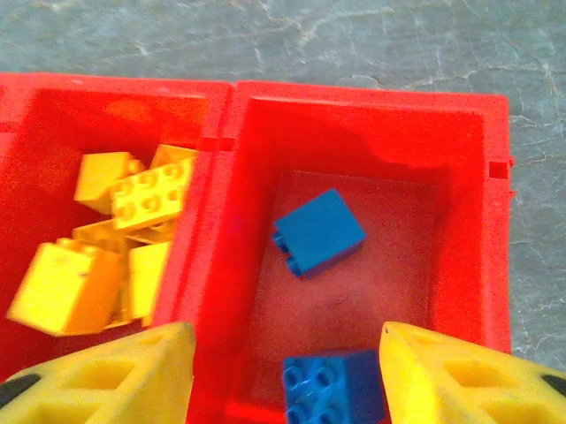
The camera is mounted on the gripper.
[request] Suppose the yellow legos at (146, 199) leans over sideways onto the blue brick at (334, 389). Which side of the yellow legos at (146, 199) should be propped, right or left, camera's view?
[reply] right
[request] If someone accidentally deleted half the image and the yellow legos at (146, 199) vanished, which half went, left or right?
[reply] left
